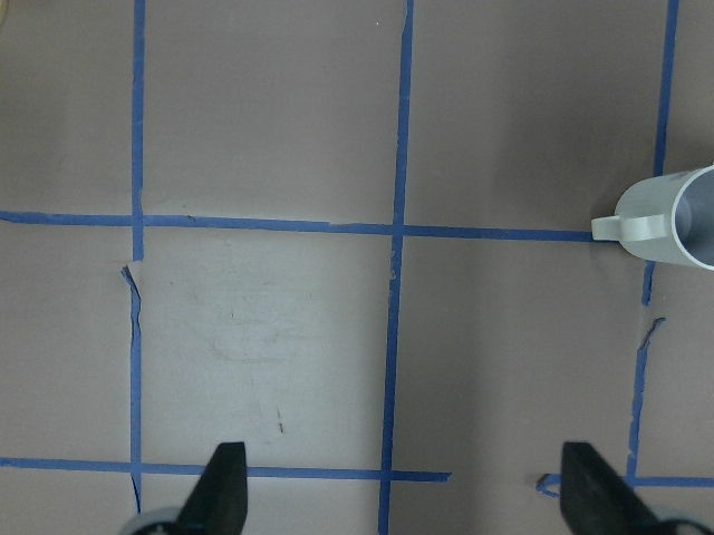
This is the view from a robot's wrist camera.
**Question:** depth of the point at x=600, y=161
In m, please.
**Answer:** 0.481 meters.

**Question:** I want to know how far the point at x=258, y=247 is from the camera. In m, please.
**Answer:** 0.481 meters.

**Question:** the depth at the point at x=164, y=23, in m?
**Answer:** 0.463 meters.

